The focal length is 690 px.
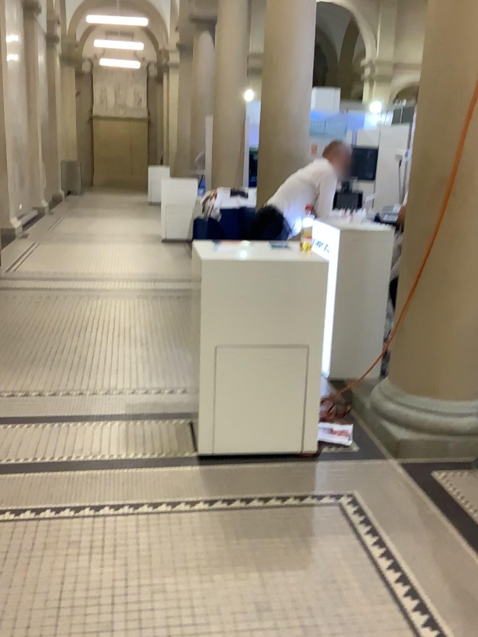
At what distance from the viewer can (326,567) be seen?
2526 millimetres

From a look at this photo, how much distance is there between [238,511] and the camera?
291cm

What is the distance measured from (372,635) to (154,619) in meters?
0.70

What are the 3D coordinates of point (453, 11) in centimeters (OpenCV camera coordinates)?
(96, -138, 317)

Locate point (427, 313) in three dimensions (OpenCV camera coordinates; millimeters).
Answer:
(944, -23, 3491)

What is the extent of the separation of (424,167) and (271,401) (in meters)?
1.34

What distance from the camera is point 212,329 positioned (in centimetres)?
320

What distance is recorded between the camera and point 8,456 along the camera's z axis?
3.33 m

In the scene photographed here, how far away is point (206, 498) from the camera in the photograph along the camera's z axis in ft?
9.84

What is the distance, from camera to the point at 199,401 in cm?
329

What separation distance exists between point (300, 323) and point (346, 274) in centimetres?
138

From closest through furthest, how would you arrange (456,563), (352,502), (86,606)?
(86,606) < (456,563) < (352,502)

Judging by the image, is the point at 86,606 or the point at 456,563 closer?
the point at 86,606

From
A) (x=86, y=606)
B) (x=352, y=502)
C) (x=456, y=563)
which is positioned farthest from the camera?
(x=352, y=502)

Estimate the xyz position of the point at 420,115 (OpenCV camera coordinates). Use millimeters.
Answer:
(862, -962, 3331)

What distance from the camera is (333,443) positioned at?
377 centimetres

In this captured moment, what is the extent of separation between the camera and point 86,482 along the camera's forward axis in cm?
310

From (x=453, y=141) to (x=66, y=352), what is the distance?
2.99 m

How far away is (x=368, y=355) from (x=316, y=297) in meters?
1.48

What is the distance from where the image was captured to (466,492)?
3.14m

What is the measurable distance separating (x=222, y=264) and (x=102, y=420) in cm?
121
